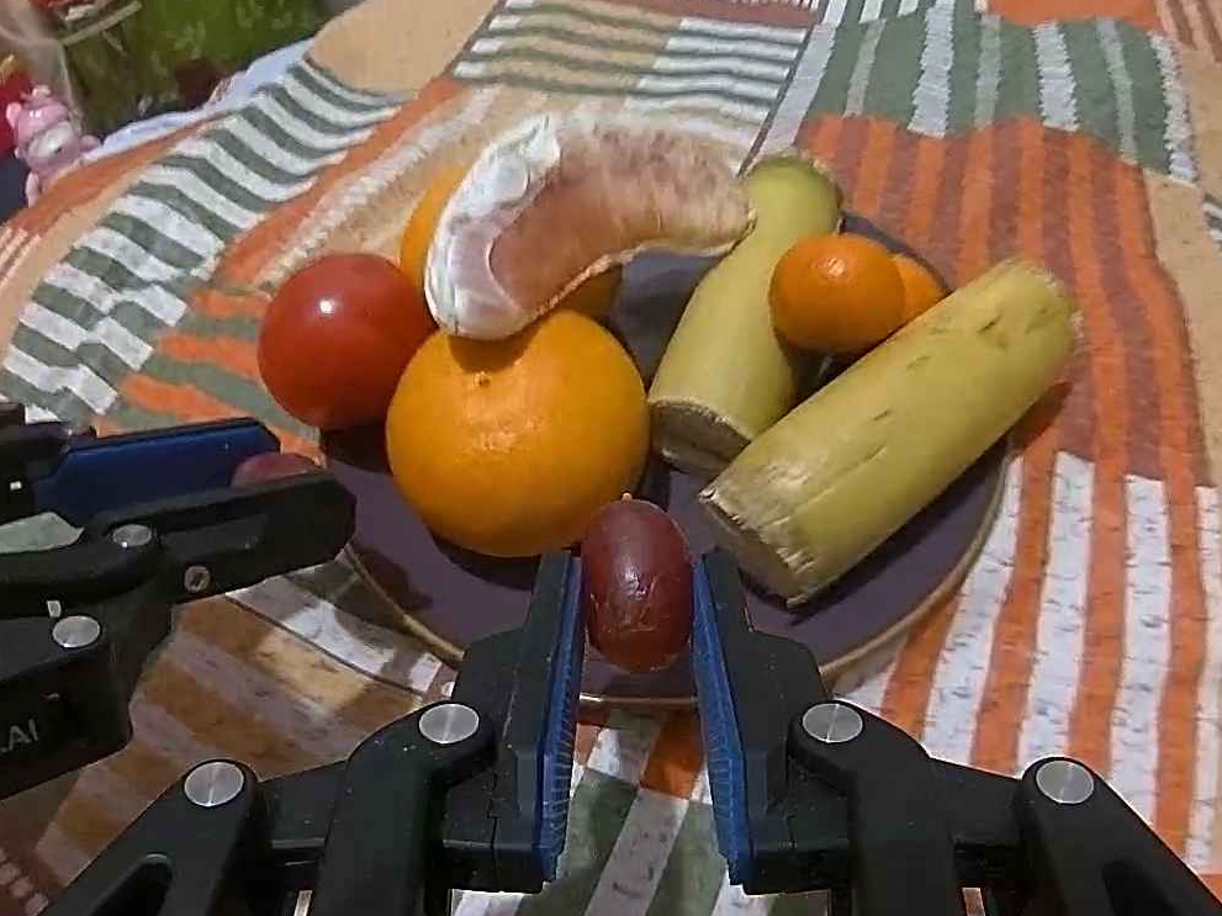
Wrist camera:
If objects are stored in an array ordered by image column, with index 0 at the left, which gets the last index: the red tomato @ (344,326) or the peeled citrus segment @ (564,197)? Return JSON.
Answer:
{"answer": "the peeled citrus segment"}
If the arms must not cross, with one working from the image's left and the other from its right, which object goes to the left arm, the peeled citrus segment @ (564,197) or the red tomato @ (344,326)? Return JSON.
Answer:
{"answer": "the red tomato"}
